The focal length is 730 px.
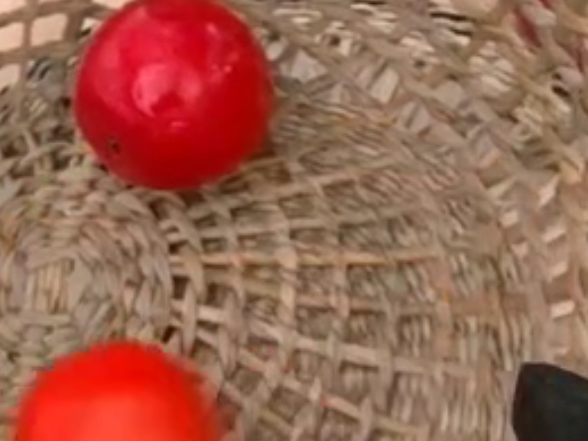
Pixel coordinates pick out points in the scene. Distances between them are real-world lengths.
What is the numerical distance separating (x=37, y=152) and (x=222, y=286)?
0.394 feet

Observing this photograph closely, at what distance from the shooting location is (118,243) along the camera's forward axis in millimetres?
326

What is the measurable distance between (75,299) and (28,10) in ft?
0.451

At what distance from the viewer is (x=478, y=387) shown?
29.5 centimetres

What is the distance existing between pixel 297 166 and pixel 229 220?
39 millimetres

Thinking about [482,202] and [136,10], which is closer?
[136,10]

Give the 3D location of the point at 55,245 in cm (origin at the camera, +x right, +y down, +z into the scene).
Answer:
(-11.1, 1.1, 32.8)

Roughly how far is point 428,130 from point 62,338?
18.5 cm

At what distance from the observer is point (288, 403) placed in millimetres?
301

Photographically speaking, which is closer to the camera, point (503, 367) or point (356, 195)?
point (503, 367)

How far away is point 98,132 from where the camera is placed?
0.290 metres

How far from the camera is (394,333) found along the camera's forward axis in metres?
0.307

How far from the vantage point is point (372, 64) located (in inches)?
13.00

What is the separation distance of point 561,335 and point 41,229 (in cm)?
22.9

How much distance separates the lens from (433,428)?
0.952ft

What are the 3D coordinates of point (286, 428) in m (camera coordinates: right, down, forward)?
(-0.004, 0.085, 0.294)

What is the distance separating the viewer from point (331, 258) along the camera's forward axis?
321mm

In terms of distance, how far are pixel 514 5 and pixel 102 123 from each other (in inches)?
5.94

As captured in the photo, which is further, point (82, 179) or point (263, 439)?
point (82, 179)

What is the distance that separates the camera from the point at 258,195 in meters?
0.334

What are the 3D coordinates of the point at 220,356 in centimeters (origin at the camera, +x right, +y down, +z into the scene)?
(-3.2, 5.8, 30.7)
